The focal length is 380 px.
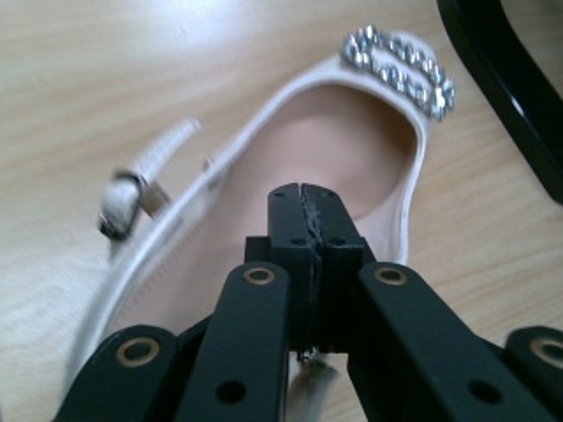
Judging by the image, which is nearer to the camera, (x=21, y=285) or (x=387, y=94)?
(x=21, y=285)

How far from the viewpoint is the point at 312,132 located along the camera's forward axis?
200mm

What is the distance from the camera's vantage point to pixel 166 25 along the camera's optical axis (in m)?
0.207

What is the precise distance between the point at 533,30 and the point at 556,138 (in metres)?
0.101

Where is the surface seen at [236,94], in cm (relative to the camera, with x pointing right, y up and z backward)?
(-2.4, 6.2, -20.3)

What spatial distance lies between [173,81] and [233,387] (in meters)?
0.179

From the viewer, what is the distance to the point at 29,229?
15.6 cm

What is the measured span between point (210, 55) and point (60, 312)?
14.8 cm

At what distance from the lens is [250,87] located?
0.206m

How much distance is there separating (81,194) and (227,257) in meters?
0.071

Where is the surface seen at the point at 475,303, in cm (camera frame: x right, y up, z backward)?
(9.7, -4.6, -19.5)

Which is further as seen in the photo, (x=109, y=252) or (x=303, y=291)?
(x=109, y=252)

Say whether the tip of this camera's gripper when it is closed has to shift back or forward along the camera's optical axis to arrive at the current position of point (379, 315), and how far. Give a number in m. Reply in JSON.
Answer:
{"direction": "back", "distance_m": 0.045}

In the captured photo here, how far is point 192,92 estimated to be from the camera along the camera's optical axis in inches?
7.74

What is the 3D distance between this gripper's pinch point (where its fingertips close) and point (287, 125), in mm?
97

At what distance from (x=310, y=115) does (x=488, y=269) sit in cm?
12.3

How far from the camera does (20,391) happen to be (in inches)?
5.37

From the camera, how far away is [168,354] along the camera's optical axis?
0.188ft

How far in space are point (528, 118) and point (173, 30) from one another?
8.33 inches

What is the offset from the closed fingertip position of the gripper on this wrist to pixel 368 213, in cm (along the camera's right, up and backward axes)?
(4.0, 0.1, -8.4)

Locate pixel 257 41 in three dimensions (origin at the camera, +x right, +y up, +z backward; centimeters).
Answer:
(-1.4, 9.7, -21.8)

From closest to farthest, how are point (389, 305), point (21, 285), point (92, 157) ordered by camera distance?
point (389, 305) < point (21, 285) < point (92, 157)

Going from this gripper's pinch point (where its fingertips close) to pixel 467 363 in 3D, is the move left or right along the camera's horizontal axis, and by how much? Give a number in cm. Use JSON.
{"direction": "right", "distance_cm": 2.2}

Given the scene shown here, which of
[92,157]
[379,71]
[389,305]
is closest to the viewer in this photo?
[389,305]

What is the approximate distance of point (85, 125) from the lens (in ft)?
0.580

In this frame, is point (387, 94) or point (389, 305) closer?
point (389, 305)

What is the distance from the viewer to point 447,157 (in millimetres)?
223
